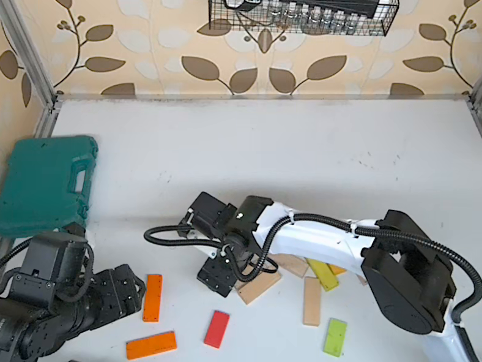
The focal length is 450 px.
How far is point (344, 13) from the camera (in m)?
0.873
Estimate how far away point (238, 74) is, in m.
1.206
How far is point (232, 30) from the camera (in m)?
1.114
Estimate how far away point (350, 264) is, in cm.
54.4
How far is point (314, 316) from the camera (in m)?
0.858
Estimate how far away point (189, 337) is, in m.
0.838
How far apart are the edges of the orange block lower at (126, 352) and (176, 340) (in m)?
0.092
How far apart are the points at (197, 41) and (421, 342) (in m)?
0.813
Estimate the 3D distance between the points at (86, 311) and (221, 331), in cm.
35.0
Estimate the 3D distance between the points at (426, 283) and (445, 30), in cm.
77.4
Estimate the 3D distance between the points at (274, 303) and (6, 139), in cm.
72.9
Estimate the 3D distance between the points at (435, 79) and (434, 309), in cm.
84.1
